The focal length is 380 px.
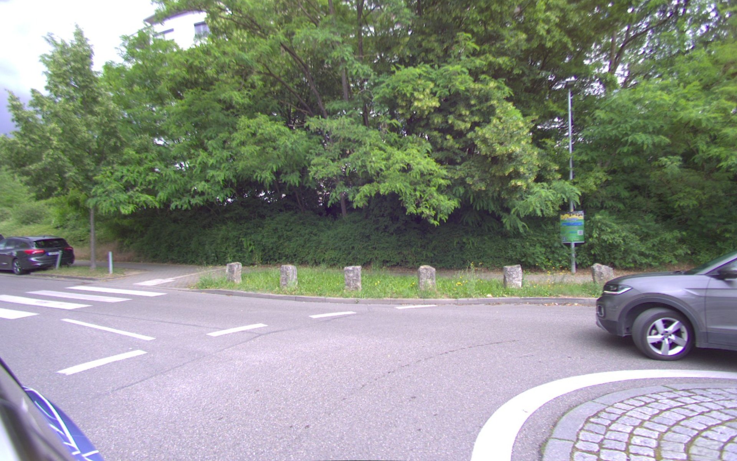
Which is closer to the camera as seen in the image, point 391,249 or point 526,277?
point 526,277

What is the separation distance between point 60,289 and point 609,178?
673 inches

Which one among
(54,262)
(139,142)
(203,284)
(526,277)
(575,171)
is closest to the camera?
(526,277)

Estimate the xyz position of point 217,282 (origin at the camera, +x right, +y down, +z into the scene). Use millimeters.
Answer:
(-4026, 1433, 10624)

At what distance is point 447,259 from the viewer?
13.2 meters

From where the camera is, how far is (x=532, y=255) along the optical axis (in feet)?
40.8

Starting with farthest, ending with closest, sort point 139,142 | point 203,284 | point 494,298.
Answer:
point 139,142, point 203,284, point 494,298

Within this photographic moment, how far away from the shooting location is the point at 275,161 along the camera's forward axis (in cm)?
1238

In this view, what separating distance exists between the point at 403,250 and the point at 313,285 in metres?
4.37

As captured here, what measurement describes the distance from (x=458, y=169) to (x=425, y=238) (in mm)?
3582

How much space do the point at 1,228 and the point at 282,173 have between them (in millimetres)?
22992

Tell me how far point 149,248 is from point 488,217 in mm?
15107

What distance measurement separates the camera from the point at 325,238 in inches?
579

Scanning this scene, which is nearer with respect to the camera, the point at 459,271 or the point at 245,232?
the point at 459,271

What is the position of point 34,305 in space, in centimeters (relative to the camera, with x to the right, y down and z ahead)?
(-768, 173, 896)

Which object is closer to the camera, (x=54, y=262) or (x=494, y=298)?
(x=494, y=298)

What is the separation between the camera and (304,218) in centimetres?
1579

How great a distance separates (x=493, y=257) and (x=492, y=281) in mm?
2719

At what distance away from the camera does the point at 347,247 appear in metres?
14.3

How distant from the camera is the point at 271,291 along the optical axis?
10086 mm

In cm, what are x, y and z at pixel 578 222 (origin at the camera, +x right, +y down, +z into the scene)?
(695, -21, 1232)

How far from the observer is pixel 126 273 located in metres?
14.4

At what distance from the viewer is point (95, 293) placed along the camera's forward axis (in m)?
10.9
